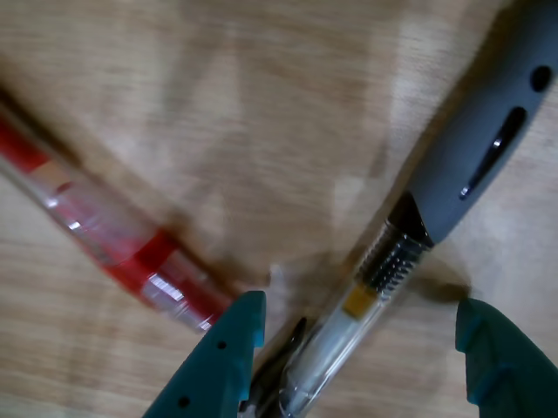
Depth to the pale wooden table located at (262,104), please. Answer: ~0.109m
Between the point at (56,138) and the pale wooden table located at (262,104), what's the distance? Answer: ~0.087m
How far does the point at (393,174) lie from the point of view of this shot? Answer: ~0.110m
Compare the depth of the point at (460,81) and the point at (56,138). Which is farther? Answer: The point at (56,138)
